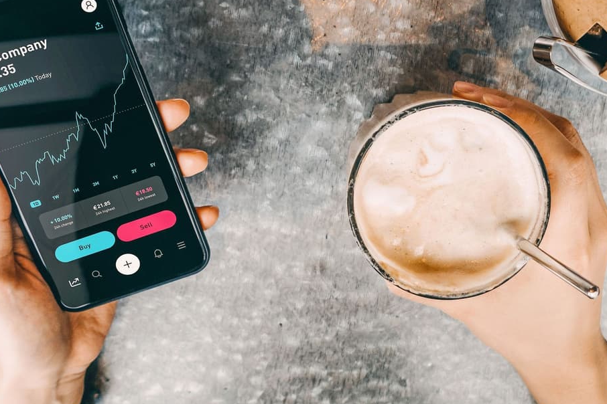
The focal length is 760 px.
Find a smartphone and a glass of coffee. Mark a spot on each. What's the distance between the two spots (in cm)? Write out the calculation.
Smartphone: pixel (73, 136), depth ≈ 35.6 cm
Glass of coffee: pixel (451, 200), depth ≈ 33.3 cm
Offset in the image plane ≈ 17.7 cm
Depth offset = 35.6 - 33.3 = 2.3 cm
Distance = √(offset in the image plane² + depth offset²) = √(17.7² + 2.3²) = 17.8 cm
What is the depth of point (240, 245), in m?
0.40
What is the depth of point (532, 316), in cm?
39.0
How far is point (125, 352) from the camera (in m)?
0.41
